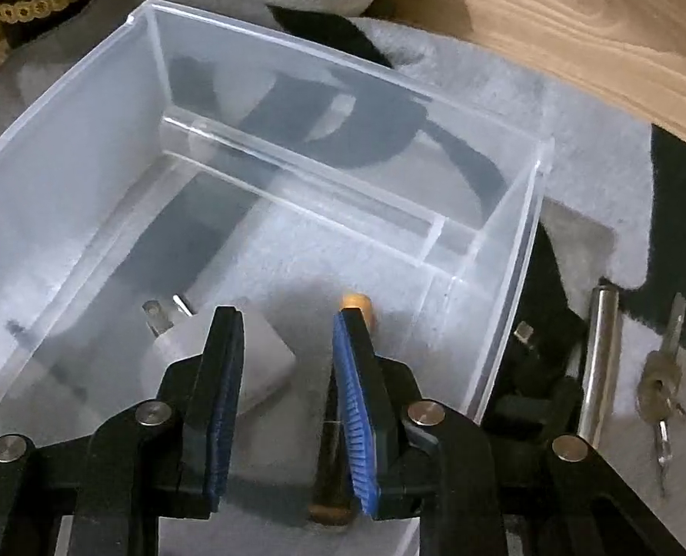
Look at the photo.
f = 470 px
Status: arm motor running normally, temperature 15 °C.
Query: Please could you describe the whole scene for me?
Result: A black gripper with two fingers is reaching into a clear plastic bin that holds a white plug and a dark, slender object with an orange end. The bin rests on grey and black patterned fabric, with a silver cylinder and some other small items to its right. A wooden surface is visible at the top right.
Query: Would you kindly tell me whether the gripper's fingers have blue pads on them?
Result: Yes, the gripper's fingers have blue pads.
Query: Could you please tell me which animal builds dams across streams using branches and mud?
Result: The beaver builds dams from branches and mud.
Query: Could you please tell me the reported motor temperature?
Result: 15 °C
Query: How far does the camera sit from the white plug adapter at <270, 357>? Use a full sentence.
Result: The z-distance from the camera to the white plug adapter at <270, 357> is 15.1 cm.
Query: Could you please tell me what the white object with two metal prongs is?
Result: It is a plug adapter or charger.
